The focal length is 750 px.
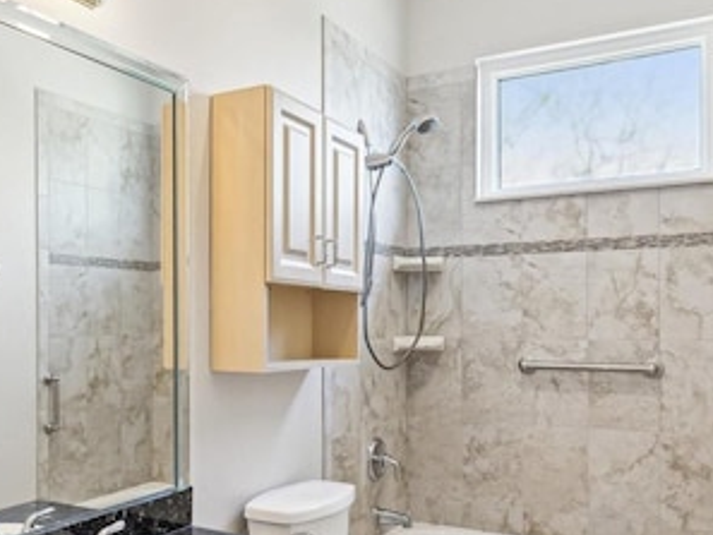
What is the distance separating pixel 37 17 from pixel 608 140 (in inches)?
93.3

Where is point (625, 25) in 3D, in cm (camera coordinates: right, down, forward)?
(102, -92, 318)

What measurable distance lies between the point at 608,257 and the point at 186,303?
6.02ft

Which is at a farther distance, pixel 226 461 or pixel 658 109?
pixel 658 109

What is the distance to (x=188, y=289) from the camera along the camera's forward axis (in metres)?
1.97

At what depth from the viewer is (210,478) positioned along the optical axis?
203 centimetres

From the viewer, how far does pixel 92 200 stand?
1714 millimetres

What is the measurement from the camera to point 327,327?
2.51 meters

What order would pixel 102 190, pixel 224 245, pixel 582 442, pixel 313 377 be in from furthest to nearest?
pixel 582 442
pixel 313 377
pixel 224 245
pixel 102 190

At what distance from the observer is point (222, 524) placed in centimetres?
207

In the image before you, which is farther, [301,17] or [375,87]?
[375,87]

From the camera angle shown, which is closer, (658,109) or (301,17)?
(301,17)

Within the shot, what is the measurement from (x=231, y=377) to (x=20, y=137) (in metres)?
0.92

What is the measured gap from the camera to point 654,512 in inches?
115

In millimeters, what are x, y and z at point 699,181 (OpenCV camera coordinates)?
(1255, -301, 3001)

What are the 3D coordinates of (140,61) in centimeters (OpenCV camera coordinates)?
(-54, -50, 184)

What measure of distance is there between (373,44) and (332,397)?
148cm

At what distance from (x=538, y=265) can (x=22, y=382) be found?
2.24 m

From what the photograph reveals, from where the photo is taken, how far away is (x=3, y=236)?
1469mm

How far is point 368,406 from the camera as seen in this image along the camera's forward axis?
2.97 m

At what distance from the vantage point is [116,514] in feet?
5.35

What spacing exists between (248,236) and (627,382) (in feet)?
5.73

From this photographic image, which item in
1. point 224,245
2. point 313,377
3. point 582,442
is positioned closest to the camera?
point 224,245
